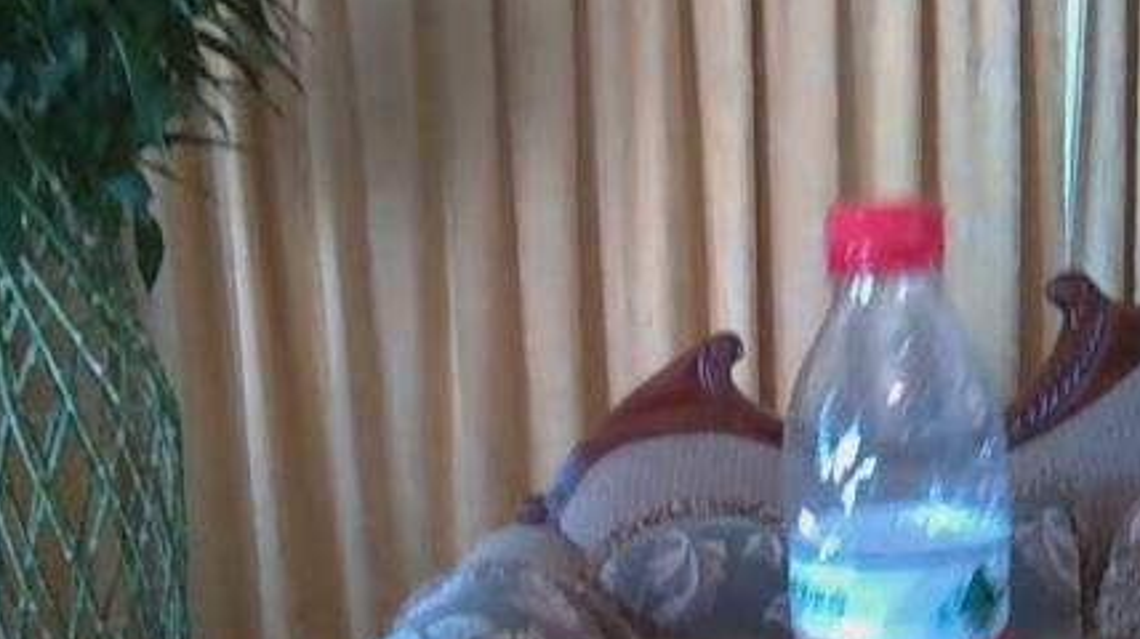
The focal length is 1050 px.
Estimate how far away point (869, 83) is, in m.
2.124
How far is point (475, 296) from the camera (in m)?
2.258
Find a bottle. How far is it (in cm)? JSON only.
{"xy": [896, 427], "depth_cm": 27.1}
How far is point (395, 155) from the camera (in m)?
2.209
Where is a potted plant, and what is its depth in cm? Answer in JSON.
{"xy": [38, 9], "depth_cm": 145.2}
